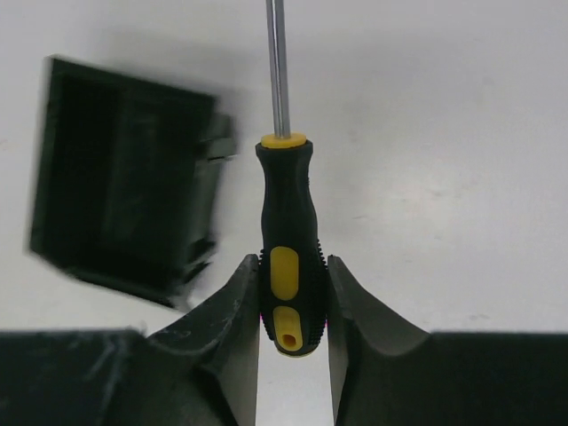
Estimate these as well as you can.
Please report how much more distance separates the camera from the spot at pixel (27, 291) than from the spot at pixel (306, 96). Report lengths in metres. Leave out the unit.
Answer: 0.074
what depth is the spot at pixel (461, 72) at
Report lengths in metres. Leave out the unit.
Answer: 0.289
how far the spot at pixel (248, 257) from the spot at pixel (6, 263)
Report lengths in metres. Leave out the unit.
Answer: 0.353
